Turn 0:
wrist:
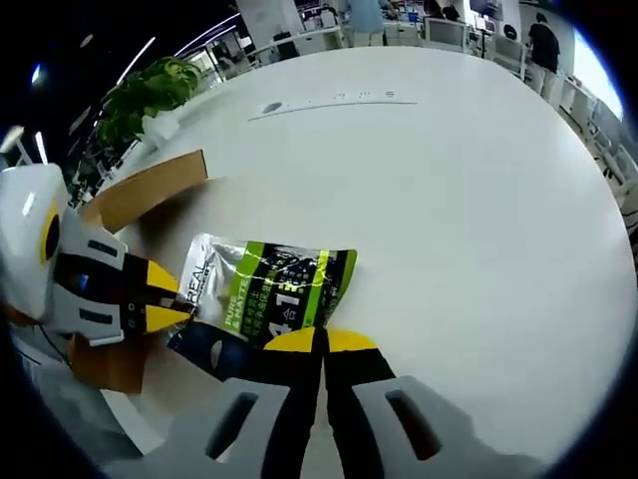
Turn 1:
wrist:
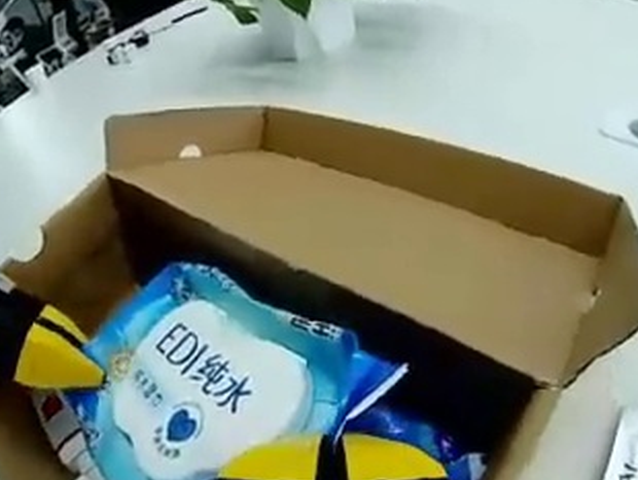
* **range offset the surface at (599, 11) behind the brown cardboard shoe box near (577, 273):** 0.368 metres.
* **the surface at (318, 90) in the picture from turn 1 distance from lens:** 0.498 metres.
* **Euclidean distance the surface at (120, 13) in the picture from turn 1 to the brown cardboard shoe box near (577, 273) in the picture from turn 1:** 2.986 metres.
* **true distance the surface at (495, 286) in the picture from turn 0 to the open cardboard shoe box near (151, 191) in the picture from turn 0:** 0.306 metres.
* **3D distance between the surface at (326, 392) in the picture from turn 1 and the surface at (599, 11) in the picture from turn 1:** 0.784 metres.
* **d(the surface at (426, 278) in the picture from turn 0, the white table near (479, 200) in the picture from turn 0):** 0.091 metres.
